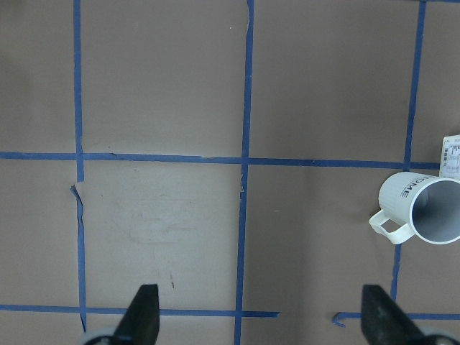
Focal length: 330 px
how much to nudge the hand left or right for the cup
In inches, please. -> right 10.6 inches
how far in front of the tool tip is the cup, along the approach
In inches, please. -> 13.4 inches
